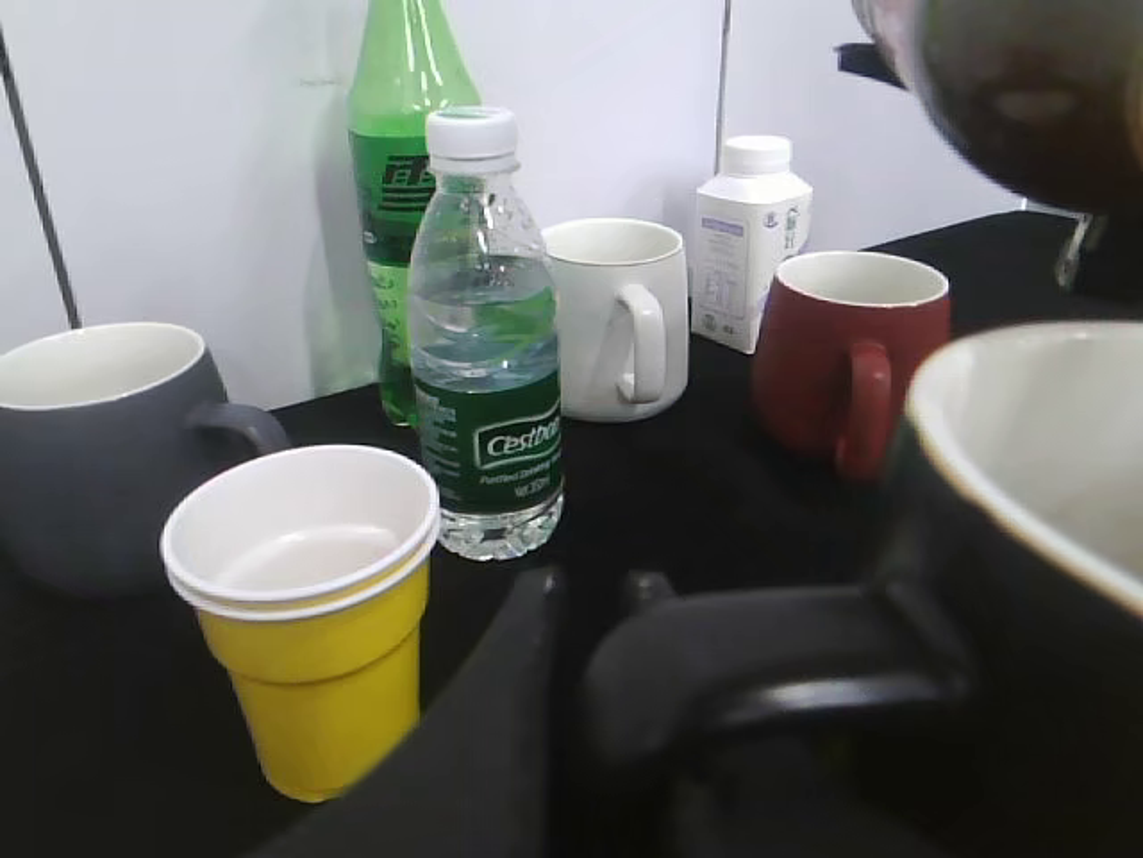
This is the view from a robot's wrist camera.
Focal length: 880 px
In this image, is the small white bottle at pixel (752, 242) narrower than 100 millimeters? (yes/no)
Yes.
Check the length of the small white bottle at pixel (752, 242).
132 millimeters.
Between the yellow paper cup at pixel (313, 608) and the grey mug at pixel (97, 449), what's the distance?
About 140 millimeters.
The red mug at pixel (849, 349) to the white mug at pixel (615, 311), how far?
approx 113 millimeters
